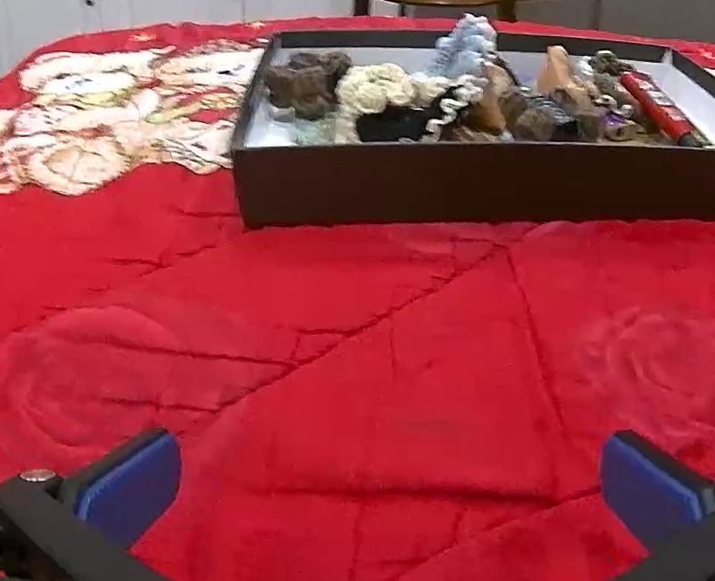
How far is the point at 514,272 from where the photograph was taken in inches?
10.85

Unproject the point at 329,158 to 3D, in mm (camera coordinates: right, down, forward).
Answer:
(-13, -59, 287)

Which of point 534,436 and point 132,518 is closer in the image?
point 132,518

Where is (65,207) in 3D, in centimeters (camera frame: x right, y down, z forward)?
(-15.9, -4.5, 32.9)

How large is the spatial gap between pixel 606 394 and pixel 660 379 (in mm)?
24

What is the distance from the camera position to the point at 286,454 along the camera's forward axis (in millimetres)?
197

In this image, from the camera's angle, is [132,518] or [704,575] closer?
[704,575]

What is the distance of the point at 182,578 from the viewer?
0.162 meters

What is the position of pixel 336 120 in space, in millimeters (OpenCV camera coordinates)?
(-14, -106, 398)

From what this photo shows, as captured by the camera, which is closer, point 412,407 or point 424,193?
point 412,407

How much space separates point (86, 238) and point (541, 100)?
26.0 centimetres

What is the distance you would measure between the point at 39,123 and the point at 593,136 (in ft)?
1.235

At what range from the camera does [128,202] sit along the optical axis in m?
0.332

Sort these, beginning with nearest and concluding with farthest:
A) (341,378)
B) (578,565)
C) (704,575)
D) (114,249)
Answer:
(704,575)
(578,565)
(341,378)
(114,249)

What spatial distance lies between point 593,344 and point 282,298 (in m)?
0.123

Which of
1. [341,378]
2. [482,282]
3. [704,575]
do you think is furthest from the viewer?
[482,282]

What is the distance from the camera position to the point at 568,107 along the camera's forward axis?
1.153 feet

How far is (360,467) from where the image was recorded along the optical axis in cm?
19.2

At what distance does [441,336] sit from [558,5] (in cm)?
140.9

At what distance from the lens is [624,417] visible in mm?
204

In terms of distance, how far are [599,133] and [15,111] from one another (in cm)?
42.1

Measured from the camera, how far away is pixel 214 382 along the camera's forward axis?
223 mm

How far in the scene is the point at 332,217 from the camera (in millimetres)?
305
